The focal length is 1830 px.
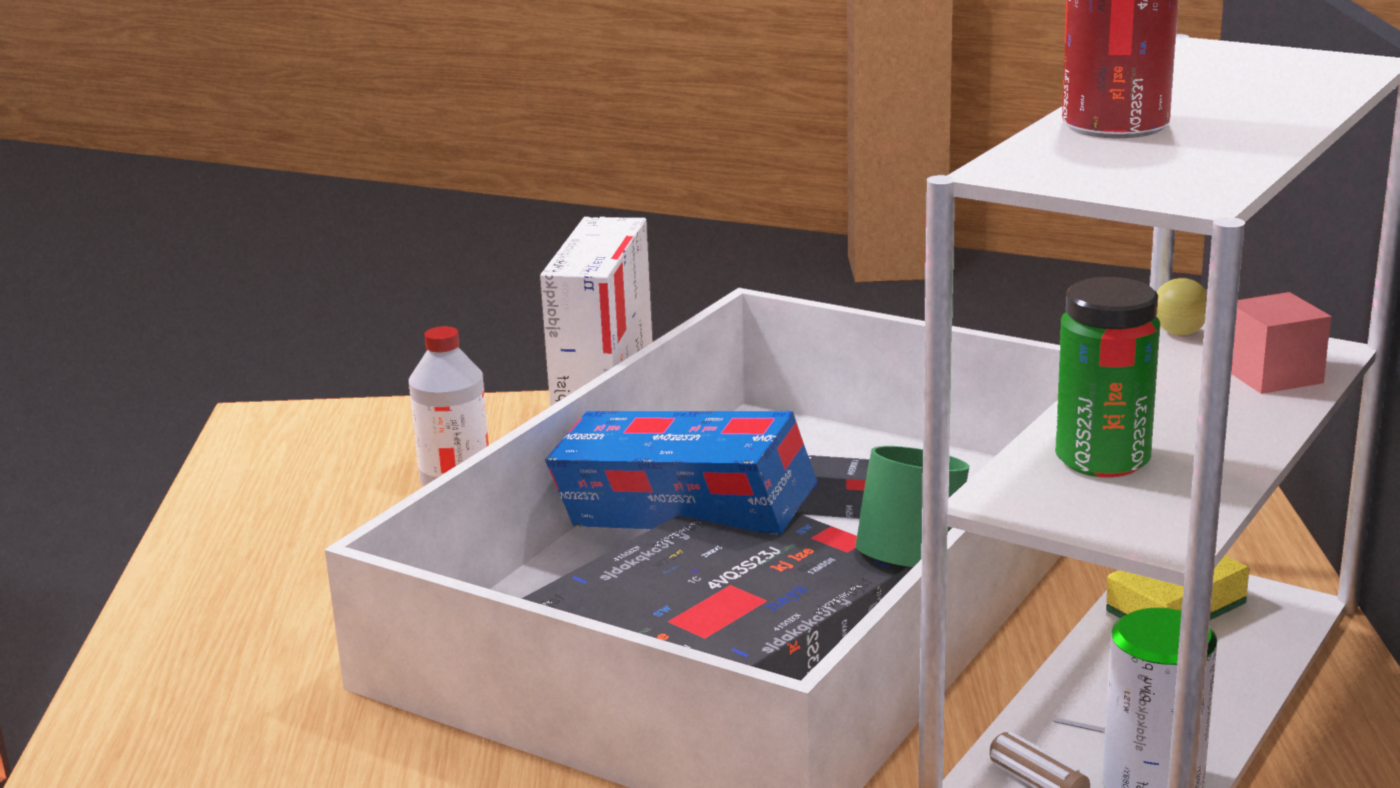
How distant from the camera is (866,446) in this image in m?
1.74

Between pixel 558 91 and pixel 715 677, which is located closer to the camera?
pixel 715 677

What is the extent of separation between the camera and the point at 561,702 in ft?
4.15

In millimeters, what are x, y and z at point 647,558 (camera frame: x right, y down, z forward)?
(-41, 128, 1426)

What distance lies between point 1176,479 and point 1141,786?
0.20 m

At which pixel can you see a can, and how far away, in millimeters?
(1148, 700), 1162 millimeters

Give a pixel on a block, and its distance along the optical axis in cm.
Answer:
[1280,343], 127.1 cm

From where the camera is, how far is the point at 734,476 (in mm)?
1435

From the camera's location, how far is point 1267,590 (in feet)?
4.77

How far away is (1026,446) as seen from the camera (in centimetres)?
121.9

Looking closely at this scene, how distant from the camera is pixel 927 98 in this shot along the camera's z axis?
437.2cm

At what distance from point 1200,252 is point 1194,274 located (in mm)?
59

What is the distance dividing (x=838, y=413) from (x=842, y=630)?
45.8 cm

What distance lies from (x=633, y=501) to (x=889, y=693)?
0.33 metres

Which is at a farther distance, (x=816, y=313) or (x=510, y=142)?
(x=510, y=142)

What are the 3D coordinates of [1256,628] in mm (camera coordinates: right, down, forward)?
(426, 179, 1403)

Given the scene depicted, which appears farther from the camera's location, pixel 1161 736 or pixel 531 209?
pixel 531 209

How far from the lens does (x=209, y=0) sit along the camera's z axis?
5.51 meters

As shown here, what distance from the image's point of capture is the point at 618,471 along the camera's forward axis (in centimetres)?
149.3
